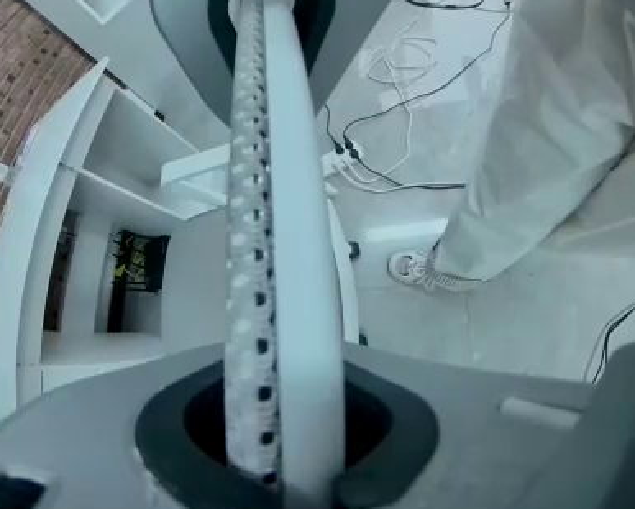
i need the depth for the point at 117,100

21.7 inches

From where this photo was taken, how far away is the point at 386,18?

40.9 inches

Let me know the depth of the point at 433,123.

35.0 inches

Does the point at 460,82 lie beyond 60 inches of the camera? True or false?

false

